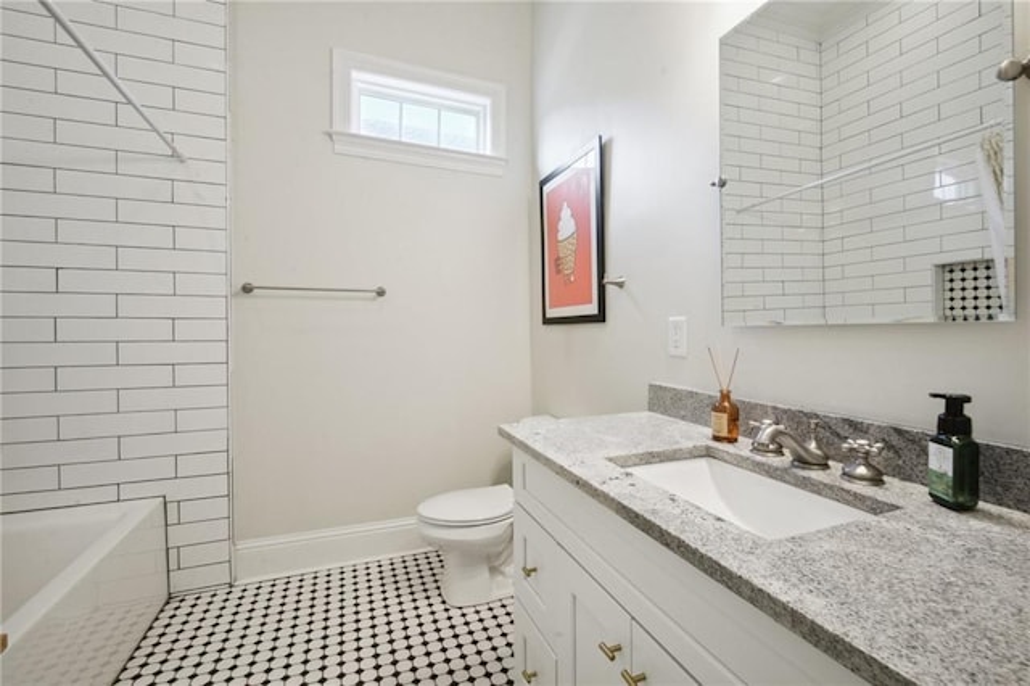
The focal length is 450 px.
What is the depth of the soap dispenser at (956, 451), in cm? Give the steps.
Endpoints: (955, 393), (953, 510)
True span ≈ 17.4 cm
Span in the image = sqrt((955 - 953)^2 + (510 - 393)^2) = 117 px
Distance = focal length * true span / span in the image = 450 * 17.4 / 117 = 66.9 cm
